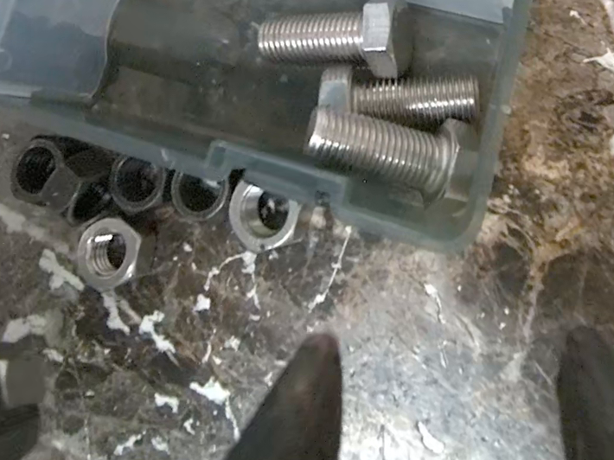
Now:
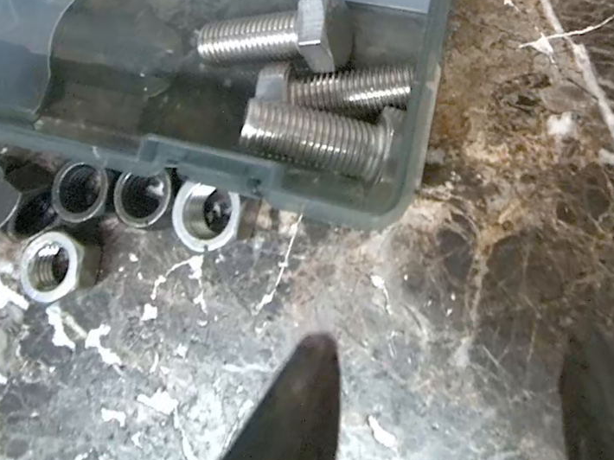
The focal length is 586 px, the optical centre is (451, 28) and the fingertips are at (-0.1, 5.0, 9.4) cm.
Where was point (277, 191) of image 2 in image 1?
[346, 206]
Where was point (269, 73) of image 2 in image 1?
[332, 77]
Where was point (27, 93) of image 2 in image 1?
[84, 77]
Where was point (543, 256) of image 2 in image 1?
[600, 277]
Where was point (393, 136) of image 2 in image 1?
[459, 152]
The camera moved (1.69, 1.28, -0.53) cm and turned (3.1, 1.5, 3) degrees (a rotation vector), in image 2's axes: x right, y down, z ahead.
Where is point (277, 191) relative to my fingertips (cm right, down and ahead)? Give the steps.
Same point in image 1: (346, 206)
Lens distortion: small
Without the rotation = (346, 206) rotated by (-3.1, -1.5, -3) degrees = (339, 248)
Parallax in x = 339 - 277 = 62 px
Pixels from centre = 339 - 451 = -112 px
Depth = (focal length * move right - pixels from centre * move ahead) / parallax = (586 * 1.69 - (-112) * (-0.53)) / 62 = (990.34 - 59.36) / 62 = 930.98 / 62 = 15.0 cm
Right of the camera ~ -4.4 cm
Down from the camera ~ 3.9 cm
From the fingertips = (right, down, depth) - fingertips = (-4.4, 3.9, 15.0) - (-0.1, 5.0, 9.4) = (-4.3, -1.1, 5.6) cm
Is that point where the fingertips would close? no
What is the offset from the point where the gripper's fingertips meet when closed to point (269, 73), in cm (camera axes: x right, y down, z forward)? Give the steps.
Same point in image 1: (332, 77)
Lens distortion: small
Without the rotation = (332, 77) rotated by (-3.1, -1.5, -3) degrees = (319, 116)
Parallax in x = 319 - 269 = 50 px
Pixels from centre = 319 - 451 = -132 px
Depth = (focal length * move right - pixels from centre * move ahead) / parallax = (586 * 1.69 - (-132) * (-0.53)) / 50 = (990.34 - 69.96) / 50 = 920.38 / 50 = 18.4 cm
Right of the camera = (x - centre x) * depth / focal length = (269 - 451) * 18.4 / 586 = -5.7 cm
Down from the camera = (y - centre y) * depth / focal length = (73 - 28) * 18.4 / 586 = 1.4 cm
From the fingertips = (right, down, depth) - fingertips = (-5.7, 1.4, 18.4) - (-0.1, 5.0, 9.4) = (-5.6, -3.6, 9.0) cm
Is that point where the fingertips would close? no
